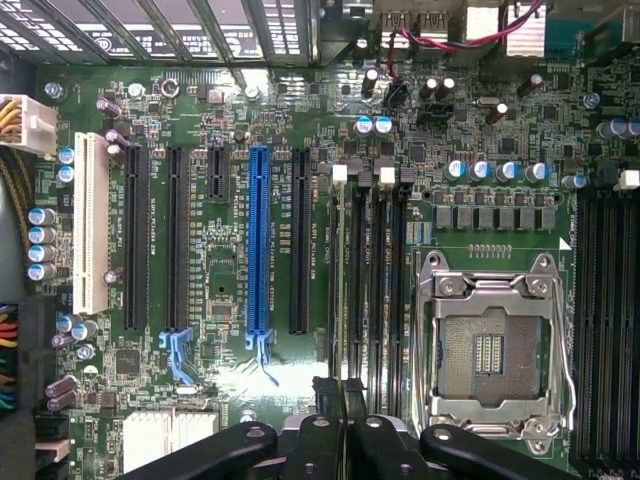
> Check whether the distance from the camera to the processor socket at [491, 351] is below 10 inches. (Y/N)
Y
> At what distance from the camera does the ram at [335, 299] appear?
197 millimeters
